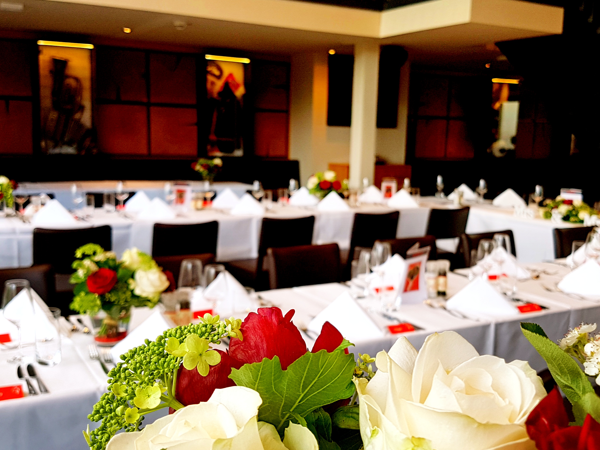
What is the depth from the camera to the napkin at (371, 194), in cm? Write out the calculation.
Edges: (357, 198), (384, 198)
True size across the view ≈ 24.7 cm
Size in the image = 384 - 357 = 27 px
Focal length ≈ 640 px
Depth = focal length · true size / size in the image = 640 · 24.7 / 27 = 585.5 cm
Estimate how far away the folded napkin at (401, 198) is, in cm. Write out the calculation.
Edges: (387, 203), (418, 203)
True size across the view ≈ 26.7 cm
Size in the image = 418 - 387 = 31 px
Depth = focal length · true size / size in the image = 640 · 26.7 / 31 = 551.2 cm
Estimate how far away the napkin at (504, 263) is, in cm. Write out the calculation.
Edges: (469, 274), (530, 275)
True size across the view ≈ 30.1 cm
Size in the image = √((530 - 469)² + (275 - 274)²) = 61 px
Depth = focal length · true size / size in the image = 640 · 30.1 / 61 = 315.8 cm
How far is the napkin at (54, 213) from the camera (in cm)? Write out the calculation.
Edges: (31, 221), (77, 221)
True size across the view ≈ 30.2 cm
Size in the image = 77 - 31 = 46 px
Depth = focal length · true size / size in the image = 640 · 30.2 / 46 = 420.2 cm
